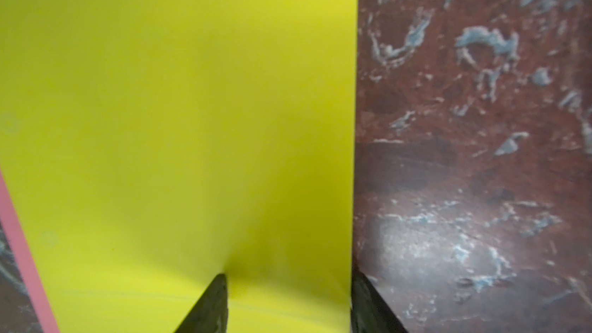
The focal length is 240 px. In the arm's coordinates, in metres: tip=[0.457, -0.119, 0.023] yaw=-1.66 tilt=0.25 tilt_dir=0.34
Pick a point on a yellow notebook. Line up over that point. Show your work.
Yellow notebook: at (152, 64)
Spot straight below the gripper: (287, 282)
Offset right in the image ~ -0.045 m
Offset up in the image ~ 0.078 m
Image right, in the arm's axes = (cos(yaw), sin(yaw)) = (cos(-1.66), sin(-1.66)) = (-0.089, -0.996)
Image up, in the arm's axes = (-sin(yaw), cos(yaw)) = (0.996, -0.089)
Move = offset right * image right + offset up * image up = -0.045 * (-0.089, -0.996) + 0.078 * (0.996, -0.089) = (0.082, 0.038) m
Target = tip + move = (0.457, -0.119) + (0.082, 0.038) = (0.539, -0.081) m
Distance to move = sqrt(0.082**2 + 0.038**2) = 0.090 m
Lined up to begin with (within 0.02 m)? 0.090 >= 0.02, so no
